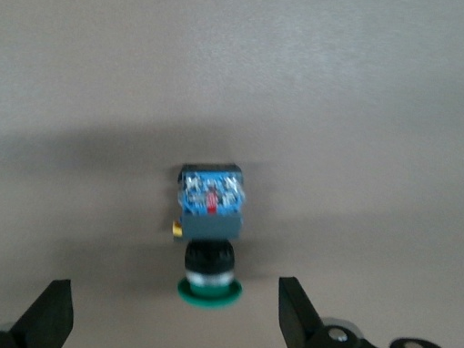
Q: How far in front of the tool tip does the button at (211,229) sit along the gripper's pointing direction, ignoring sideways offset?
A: Approximately 1.0 inches.
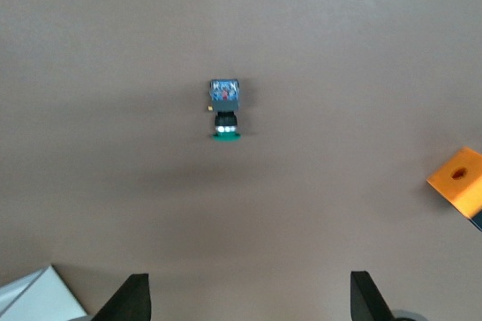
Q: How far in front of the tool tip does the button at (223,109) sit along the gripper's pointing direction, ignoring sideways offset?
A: Approximately 10.8 inches.
